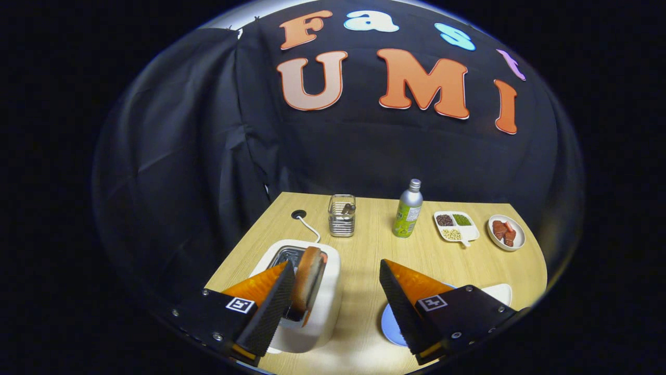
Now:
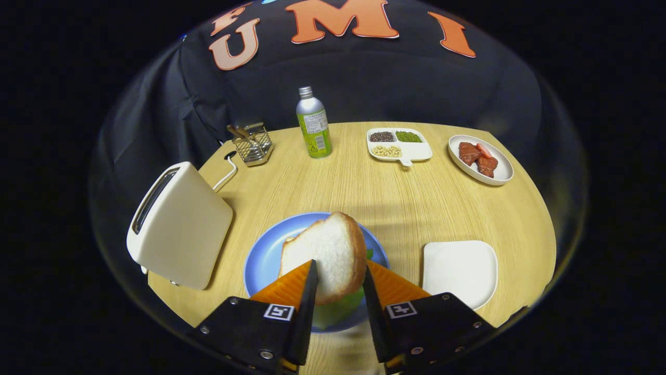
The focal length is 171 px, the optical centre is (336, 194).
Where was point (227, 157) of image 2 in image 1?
[296, 216]
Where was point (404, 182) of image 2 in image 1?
[464, 257]
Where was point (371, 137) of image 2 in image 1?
[437, 221]
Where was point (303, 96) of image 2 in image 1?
[412, 189]
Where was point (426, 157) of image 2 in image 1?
[476, 237]
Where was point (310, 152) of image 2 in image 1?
[397, 232]
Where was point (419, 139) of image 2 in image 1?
[469, 222]
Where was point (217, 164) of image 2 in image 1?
[285, 222]
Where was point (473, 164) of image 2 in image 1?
[502, 239]
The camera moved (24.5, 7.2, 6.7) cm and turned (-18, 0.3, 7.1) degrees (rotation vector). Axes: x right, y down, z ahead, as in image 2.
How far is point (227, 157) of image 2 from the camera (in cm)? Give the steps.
Same point in image 1: (296, 216)
Lens distortion: too large to triangulate
Depth ≈ 50.1 cm
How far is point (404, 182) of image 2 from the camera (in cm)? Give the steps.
Same point in image 1: (464, 257)
Lens distortion: too large to triangulate
Depth ≈ 33.2 cm
